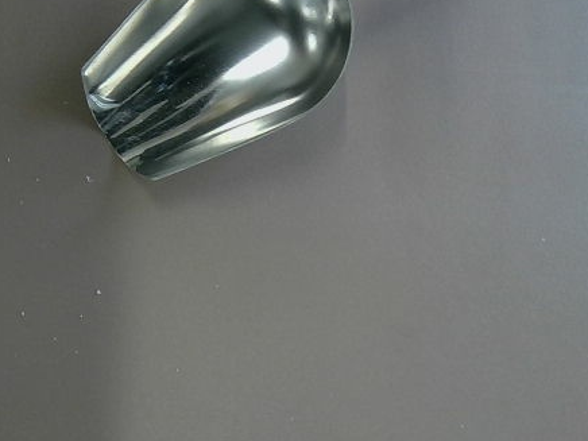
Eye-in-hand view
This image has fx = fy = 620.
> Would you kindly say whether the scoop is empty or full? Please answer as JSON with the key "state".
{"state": "empty"}
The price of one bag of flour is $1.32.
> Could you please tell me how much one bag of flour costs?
One bag of flour costs $1.32.
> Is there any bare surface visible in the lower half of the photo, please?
Yes, there is.
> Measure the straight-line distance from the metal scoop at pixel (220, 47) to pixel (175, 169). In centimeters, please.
approx. 6.9 cm
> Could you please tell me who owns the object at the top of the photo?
Sorry, the photo can't show that.
